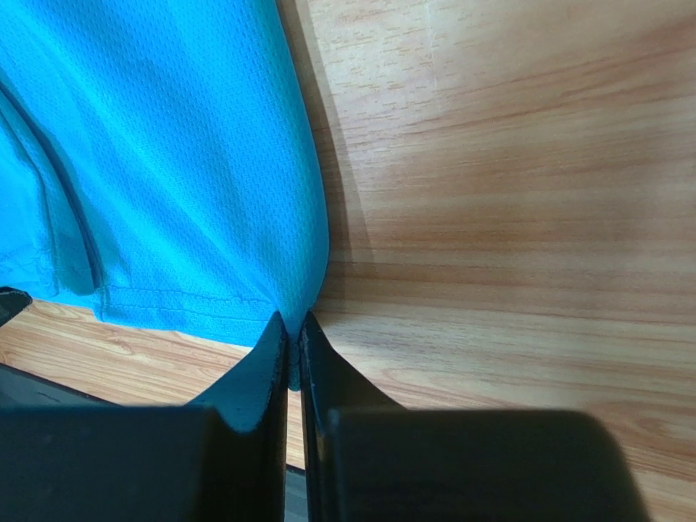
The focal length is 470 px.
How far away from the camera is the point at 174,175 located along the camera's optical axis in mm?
130

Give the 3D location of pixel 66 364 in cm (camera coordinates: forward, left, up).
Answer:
(27.2, 17.5, -6.4)

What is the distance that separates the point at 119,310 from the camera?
0.600 ft

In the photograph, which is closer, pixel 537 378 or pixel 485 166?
pixel 485 166

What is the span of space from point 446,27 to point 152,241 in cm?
11.4

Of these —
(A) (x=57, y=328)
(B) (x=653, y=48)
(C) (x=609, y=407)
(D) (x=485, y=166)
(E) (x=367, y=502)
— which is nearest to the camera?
(E) (x=367, y=502)

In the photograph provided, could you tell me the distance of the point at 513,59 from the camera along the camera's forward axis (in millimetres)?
86

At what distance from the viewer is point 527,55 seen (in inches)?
3.33

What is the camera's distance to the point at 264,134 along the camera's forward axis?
0.366 feet

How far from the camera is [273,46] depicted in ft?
0.326

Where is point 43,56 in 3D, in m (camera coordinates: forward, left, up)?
(0.130, 0.091, 0.061)

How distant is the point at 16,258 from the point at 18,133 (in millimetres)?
71

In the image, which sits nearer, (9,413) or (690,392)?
(9,413)

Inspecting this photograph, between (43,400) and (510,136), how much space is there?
37.5cm

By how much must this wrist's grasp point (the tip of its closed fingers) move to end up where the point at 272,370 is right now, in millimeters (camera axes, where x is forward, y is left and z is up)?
(-56, -1, -5)

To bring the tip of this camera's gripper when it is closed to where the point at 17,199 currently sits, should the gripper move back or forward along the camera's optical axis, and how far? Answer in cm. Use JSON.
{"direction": "forward", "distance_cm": 2.0}

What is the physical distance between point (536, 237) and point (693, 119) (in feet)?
0.107

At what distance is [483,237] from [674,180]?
35 mm

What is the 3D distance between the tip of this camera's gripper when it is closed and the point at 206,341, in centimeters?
5.7

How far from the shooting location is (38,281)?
19.8 centimetres

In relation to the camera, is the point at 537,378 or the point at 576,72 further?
the point at 537,378

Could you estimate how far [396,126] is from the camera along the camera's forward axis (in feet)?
0.332

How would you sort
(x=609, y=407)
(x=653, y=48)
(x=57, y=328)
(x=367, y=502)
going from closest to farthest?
(x=367, y=502) < (x=653, y=48) < (x=609, y=407) < (x=57, y=328)

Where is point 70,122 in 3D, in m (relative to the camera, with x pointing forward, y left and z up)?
(0.141, 0.089, 0.045)

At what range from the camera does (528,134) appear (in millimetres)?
92

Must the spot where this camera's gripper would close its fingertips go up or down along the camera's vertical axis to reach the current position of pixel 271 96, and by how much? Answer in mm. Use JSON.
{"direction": "up", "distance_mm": 54}

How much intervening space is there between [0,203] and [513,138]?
0.192 m
